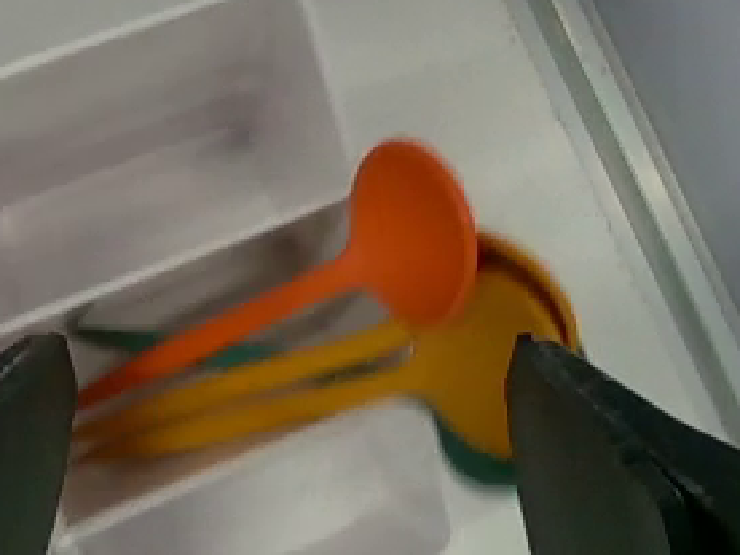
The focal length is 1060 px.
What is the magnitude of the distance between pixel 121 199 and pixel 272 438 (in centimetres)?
11.0

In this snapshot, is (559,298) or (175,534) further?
(175,534)

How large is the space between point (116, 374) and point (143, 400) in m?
0.01

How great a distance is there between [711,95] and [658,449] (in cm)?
30.7

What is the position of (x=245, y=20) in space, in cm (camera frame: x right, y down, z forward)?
(-2.8, -5.8, 23.5)

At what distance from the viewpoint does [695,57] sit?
381mm

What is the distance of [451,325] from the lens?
24.4 cm

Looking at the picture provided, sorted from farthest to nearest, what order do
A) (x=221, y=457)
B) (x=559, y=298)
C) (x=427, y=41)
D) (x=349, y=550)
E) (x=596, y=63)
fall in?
(x=596, y=63) > (x=427, y=41) > (x=349, y=550) > (x=221, y=457) > (x=559, y=298)

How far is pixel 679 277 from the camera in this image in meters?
0.40

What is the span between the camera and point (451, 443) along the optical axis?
249mm

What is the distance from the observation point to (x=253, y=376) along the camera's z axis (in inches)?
10.93

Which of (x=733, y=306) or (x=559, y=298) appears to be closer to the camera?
(x=559, y=298)

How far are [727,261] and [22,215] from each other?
261 millimetres

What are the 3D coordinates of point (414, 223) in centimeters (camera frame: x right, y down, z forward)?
(0.9, -1.2, 23.3)

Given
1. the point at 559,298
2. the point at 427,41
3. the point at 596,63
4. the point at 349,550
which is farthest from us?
the point at 596,63

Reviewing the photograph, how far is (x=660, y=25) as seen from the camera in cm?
39.1

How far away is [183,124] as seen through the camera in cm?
31.7

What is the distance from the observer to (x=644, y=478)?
0.10 metres

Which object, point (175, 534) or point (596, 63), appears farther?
point (596, 63)

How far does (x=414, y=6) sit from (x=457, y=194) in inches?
6.71

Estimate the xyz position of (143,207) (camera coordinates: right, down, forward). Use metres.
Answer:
(-0.074, -0.023, 0.339)

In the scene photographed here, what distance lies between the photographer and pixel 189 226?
1.123 ft

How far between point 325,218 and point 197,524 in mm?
136
